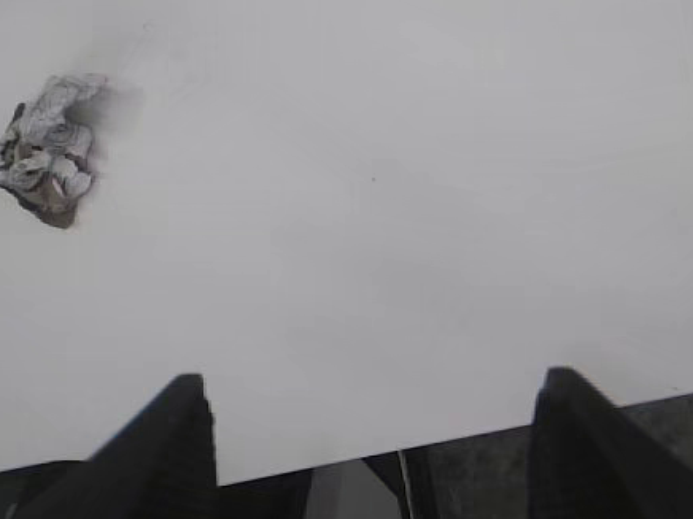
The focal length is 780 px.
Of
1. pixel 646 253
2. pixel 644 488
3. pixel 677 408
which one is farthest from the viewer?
pixel 677 408

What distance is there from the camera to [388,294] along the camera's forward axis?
0.33 metres

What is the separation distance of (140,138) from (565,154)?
0.17 m

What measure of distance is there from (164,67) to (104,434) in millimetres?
157

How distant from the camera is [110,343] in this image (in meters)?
0.34

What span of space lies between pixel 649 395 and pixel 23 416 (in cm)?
26.3

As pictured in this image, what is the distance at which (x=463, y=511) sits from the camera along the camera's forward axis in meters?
1.11

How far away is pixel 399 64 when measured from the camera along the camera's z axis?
1.031 feet

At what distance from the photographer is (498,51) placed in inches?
12.24

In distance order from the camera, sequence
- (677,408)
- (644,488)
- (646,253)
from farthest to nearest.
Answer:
(677,408), (646,253), (644,488)

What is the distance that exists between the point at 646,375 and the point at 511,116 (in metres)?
0.12

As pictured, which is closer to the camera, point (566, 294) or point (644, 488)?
point (644, 488)

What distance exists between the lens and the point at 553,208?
12.45 inches

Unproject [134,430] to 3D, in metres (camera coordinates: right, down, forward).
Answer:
(-0.026, 0.021, 0.098)

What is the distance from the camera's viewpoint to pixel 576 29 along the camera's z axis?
1.010ft

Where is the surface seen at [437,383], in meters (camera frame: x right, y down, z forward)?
(0.038, 0.052, 0.327)

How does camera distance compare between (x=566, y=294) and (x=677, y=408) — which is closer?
(x=566, y=294)

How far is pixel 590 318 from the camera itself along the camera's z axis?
0.32m

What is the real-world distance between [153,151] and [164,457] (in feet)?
0.81

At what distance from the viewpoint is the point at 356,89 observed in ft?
1.04

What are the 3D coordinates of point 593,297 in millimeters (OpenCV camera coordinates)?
(102, 16, 319)

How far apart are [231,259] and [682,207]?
186mm
